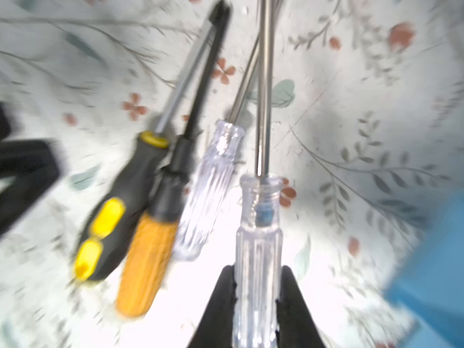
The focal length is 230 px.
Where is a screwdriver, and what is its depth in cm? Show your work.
Pixel: (152, 241)
Edges: (130, 317), (221, 8)
Span in the image = sqrt((221 - 130)^2 + (317 - 8)^2) = 322 px
Physical span ≈ 16.0 cm
Distance = focal length * physical span / span in the image = 230 * 16.0 / 322 = 11.4 cm
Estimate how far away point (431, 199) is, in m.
0.12
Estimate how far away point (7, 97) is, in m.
0.14
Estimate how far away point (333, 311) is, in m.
0.13
